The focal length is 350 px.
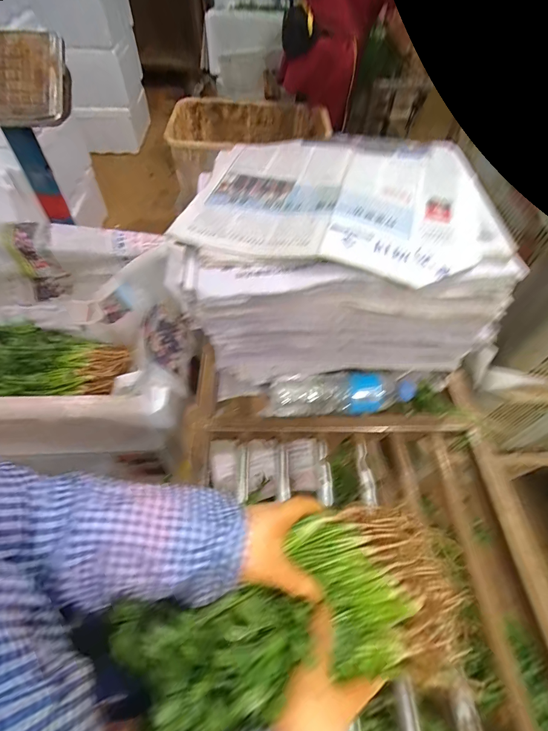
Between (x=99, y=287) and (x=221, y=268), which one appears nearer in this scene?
(x=221, y=268)

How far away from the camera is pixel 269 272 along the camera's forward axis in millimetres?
435

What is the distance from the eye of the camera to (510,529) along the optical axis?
460 mm

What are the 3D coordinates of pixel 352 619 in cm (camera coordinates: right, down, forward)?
(7.9, 25.5, 35.5)

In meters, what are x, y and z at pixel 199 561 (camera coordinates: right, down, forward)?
(-0.066, 0.175, 0.315)

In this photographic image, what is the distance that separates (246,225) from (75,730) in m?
0.497

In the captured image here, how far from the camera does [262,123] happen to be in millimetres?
1842

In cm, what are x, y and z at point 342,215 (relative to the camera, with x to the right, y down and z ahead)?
(8.9, -19.7, 46.3)

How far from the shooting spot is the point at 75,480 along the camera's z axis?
32.6cm

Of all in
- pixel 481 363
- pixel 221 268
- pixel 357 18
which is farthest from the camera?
pixel 357 18

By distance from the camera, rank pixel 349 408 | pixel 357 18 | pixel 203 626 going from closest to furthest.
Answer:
pixel 203 626 < pixel 349 408 < pixel 357 18

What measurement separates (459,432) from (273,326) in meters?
0.347

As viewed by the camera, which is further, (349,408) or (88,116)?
(88,116)

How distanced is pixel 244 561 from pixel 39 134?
185.8 centimetres

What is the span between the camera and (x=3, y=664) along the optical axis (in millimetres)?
195

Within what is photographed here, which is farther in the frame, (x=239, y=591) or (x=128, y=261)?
(x=128, y=261)

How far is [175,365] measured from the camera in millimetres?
642

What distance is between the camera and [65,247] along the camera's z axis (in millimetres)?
812

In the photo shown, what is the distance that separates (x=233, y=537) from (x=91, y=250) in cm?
75.4

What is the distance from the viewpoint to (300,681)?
300mm

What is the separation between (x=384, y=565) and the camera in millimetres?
397

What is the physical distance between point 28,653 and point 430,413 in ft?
1.778

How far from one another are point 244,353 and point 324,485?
0.753 feet
